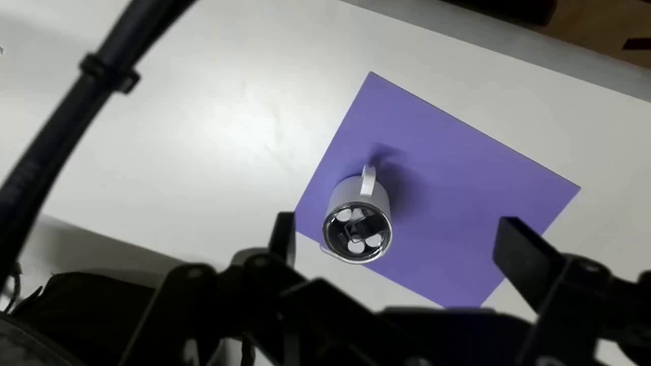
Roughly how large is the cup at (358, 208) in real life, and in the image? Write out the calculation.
True size ≈ 12.6 cm
Opposite edges: (354, 263), (361, 173)
Size in pixels = √((361 − 354)² + (263 − 173)²) = 90 px
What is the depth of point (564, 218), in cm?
52.4
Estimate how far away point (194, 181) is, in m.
0.568
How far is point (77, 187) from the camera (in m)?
0.592
